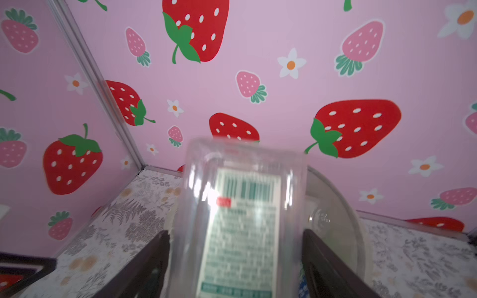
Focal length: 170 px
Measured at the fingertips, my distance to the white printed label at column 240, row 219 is 20 millimetres.
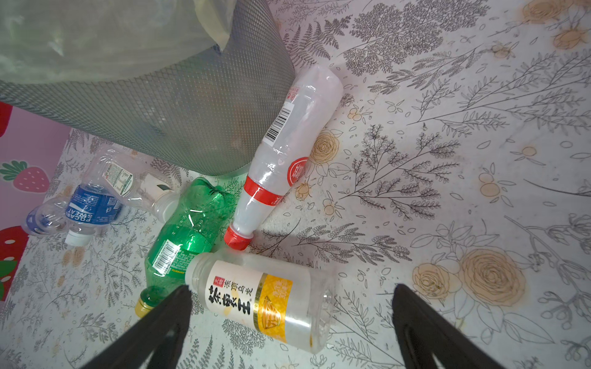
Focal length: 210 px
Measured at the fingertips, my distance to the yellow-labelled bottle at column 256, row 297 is 92 millimetres.
